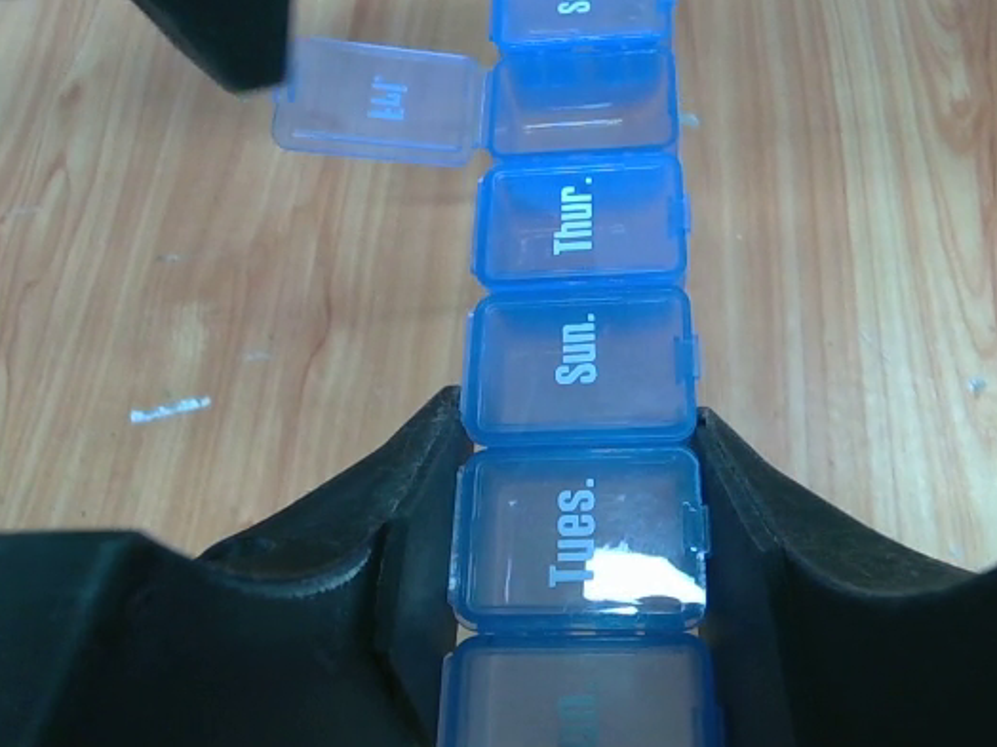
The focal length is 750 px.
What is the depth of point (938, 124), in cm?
19.4
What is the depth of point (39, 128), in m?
0.262
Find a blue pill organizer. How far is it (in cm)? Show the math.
Position in the image: (573, 538)
Opposite edges: (578, 449), (578, 630)
Size in the image = 630 − 449 = 181 px
Real size ≈ 2.7 cm
Depth = focal length × real size ÷ size in the image = 750 × 2.7 ÷ 181 = 11.2 cm
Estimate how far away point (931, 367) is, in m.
0.174
